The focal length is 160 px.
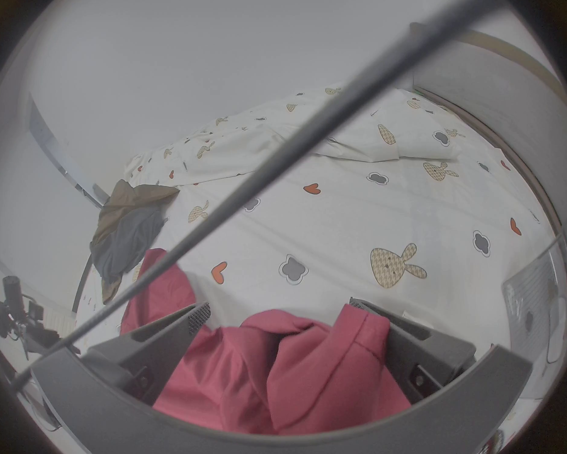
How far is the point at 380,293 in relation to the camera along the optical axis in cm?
18.2

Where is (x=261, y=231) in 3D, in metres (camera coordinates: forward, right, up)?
(0.298, -0.043, -0.009)

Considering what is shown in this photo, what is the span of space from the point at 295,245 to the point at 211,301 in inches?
6.95

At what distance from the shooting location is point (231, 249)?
296 mm

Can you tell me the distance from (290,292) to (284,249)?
7.2cm

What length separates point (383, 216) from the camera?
0.24m

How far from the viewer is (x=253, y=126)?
0.40 meters

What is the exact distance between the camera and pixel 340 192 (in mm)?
296

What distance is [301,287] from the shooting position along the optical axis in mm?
221

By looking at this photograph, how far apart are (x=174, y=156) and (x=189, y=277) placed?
2.246 ft

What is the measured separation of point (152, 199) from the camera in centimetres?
45.0

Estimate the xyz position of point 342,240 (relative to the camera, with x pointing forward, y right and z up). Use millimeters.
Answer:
(242, 94, -21)

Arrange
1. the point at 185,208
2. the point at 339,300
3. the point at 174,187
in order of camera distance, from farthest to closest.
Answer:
the point at 174,187 > the point at 185,208 > the point at 339,300

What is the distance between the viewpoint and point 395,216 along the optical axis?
9.25 inches

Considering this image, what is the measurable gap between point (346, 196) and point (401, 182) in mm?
124

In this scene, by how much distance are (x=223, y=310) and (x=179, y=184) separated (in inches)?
22.68

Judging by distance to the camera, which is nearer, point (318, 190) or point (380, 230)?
point (380, 230)

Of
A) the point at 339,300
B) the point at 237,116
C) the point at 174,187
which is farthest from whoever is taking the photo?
the point at 237,116

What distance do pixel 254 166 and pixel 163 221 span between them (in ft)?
1.18

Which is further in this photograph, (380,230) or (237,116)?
(237,116)

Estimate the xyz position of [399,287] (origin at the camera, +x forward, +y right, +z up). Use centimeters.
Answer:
(17.8, 15.8, -8.2)

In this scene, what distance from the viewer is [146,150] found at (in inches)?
33.74

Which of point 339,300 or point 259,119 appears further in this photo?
point 259,119
